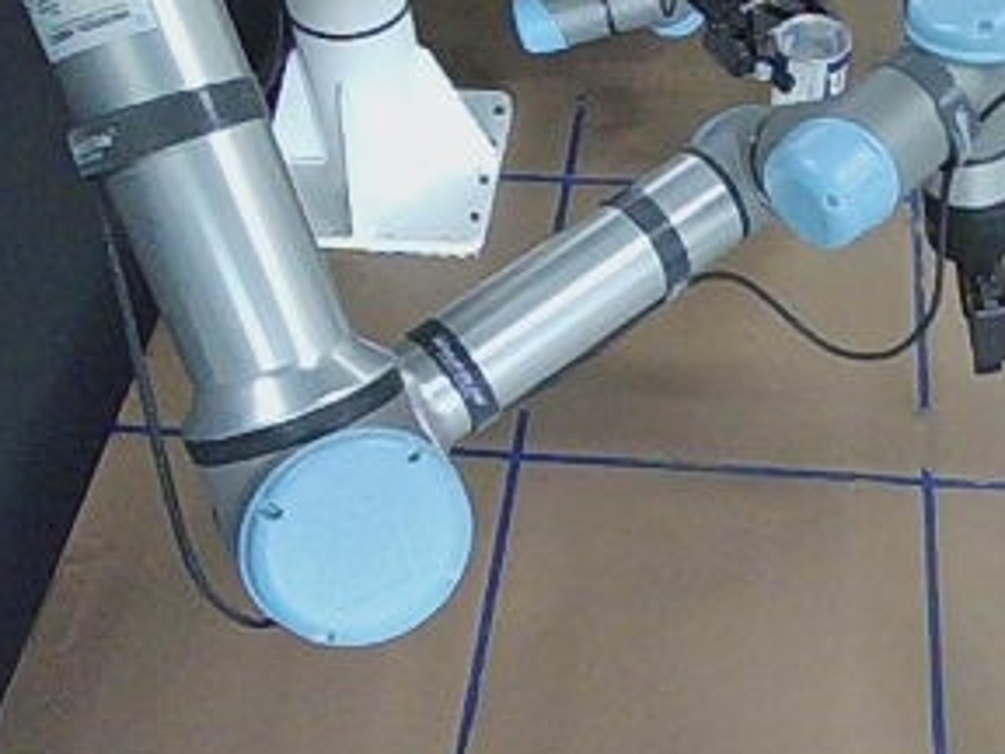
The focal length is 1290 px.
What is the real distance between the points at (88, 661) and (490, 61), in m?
0.884
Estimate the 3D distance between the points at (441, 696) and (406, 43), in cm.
67.2
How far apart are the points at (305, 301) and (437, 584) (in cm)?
15.7
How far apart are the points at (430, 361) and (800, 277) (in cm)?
67.4
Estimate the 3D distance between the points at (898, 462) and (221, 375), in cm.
75.8
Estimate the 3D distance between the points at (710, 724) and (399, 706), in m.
0.265
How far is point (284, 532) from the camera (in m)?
0.623
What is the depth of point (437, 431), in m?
0.808
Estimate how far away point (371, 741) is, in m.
1.080
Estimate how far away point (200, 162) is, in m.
0.600
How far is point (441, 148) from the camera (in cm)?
143.0
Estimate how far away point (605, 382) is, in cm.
130.8
